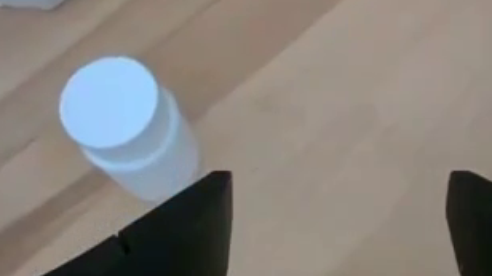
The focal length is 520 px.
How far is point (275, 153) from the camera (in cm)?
24.1
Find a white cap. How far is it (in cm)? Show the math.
Position in the image: (109, 99)
Edges: (67, 130), (151, 74)
Size in the image = sqrt((151 - 67)**2 + (130 - 74)**2) = 101 px
Actual size ~ 3.3 cm
Distance from the camera = focal length * actual size / size in the image = 520 * 3.3 / 101 = 17.0 cm
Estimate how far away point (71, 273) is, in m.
0.06
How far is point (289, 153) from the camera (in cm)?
24.1
